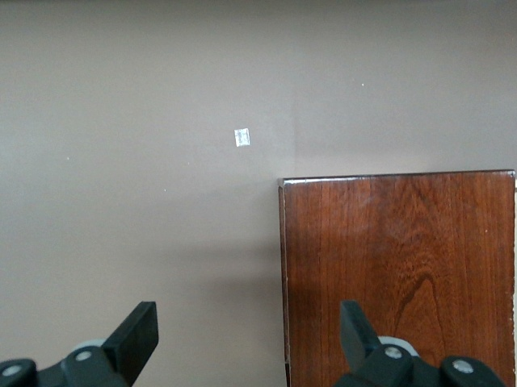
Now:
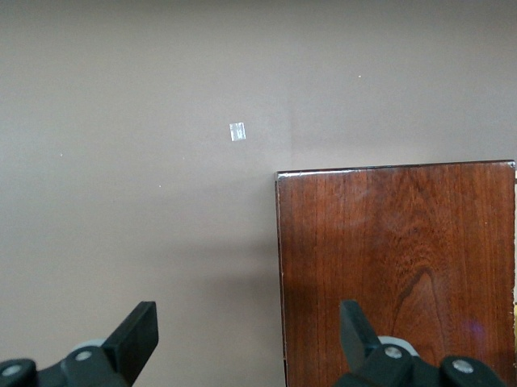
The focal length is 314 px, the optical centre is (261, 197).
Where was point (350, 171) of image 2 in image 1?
[354, 178]
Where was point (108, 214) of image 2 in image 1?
[113, 217]
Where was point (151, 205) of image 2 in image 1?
[156, 209]
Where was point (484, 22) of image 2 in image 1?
[485, 33]
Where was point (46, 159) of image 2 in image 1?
[53, 162]
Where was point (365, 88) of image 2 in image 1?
[368, 96]
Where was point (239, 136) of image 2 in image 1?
[244, 142]
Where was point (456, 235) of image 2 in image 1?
[457, 242]
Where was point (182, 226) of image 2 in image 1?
[187, 229]
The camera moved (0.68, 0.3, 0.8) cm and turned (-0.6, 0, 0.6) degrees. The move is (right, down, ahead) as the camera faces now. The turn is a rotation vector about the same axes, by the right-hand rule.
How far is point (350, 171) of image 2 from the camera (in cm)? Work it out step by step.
In image 1: (354, 178)
Lens distortion: small
Without the rotation = (354, 178) rotated by (0.6, 0, -0.6) degrees = (354, 174)
Shift in x = 354 − 350 = 4 px, too small to triangulate
Depth ≈ 33.8 cm
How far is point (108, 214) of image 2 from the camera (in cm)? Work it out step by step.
In image 1: (113, 217)
Lens distortion: small
Without the rotation = (113, 217) rotated by (0.6, 0, -0.6) degrees = (113, 215)
Shift in x = 113 − 108 = 5 px, too small to triangulate
Depth ≈ 56.0 cm
